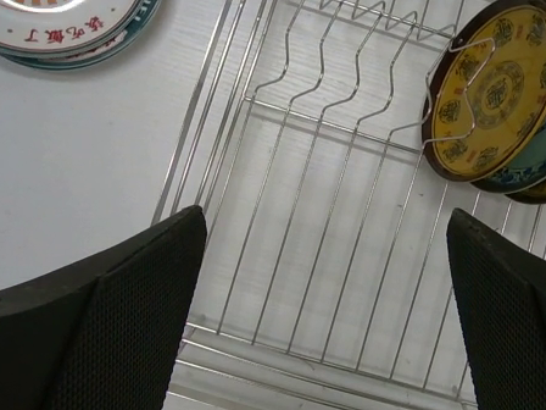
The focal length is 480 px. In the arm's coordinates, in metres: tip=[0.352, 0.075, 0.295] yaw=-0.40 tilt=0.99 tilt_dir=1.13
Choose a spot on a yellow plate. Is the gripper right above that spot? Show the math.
Yellow plate: at (511, 90)
Where the gripper would land: (317, 214)
Gap right in the image ≈ 0.141 m
Gap up in the image ≈ 0.092 m
Image right, in the arm's axes = (cos(yaw), sin(yaw)) = (cos(-0.40), sin(-0.40)) = (0.921, -0.389)
Image up, in the arm's axes = (-sin(yaw), cos(yaw)) = (0.389, 0.921)
Move = gap right * image right + gap up * image up = 0.141 * (0.921, -0.389) + 0.092 * (0.389, 0.921) = (0.166, 0.030) m
New position = tip + move = (0.352, 0.075) + (0.166, 0.030) = (0.518, 0.105) m
Length of the move = sqrt(0.166^2 + 0.030^2) = 0.169 m
Lined up (within 0.02 m)? 0.169 >= 0.02, so no
